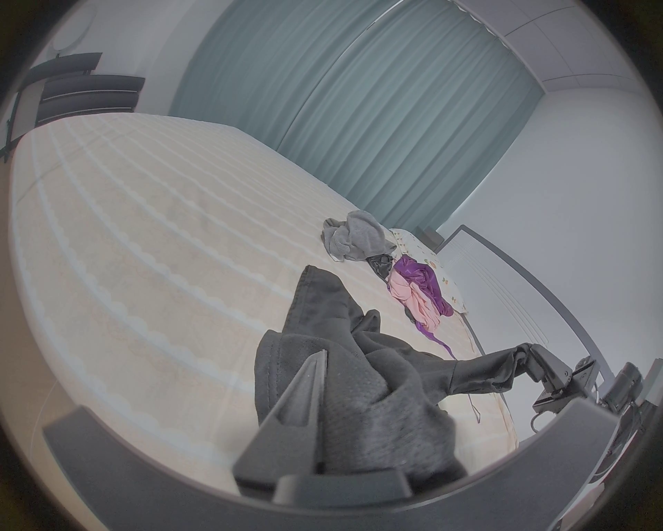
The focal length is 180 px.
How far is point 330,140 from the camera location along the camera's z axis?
1351 millimetres

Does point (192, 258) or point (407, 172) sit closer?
point (192, 258)

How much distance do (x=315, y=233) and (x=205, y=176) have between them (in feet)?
1.114

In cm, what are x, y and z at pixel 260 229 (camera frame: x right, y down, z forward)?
(-15.1, -7.7, 36.6)

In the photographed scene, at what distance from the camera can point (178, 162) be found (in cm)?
34.1

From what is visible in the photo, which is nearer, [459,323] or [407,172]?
[459,323]

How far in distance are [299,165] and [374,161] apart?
67.0 cm

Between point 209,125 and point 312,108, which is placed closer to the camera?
point 209,125

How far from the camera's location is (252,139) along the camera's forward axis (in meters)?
1.051

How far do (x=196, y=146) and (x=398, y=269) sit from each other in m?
0.821

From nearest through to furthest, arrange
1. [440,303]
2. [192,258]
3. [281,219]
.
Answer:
[192,258], [281,219], [440,303]

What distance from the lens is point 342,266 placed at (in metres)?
0.471

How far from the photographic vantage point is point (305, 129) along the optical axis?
1322mm

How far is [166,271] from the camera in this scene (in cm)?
17.8

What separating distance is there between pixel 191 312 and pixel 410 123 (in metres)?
1.814

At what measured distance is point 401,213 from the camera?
1.609 metres

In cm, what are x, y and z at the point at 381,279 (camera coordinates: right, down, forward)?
(16.3, 4.4, 56.9)

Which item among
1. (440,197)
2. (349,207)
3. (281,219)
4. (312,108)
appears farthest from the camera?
(440,197)

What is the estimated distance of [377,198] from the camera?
1.563 meters

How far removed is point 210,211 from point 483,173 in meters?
2.088

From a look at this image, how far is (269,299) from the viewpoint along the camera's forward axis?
0.844 ft

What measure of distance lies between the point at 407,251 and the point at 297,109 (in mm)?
1485

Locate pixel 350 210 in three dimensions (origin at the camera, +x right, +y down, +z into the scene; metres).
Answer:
(0.115, -0.333, 1.046)
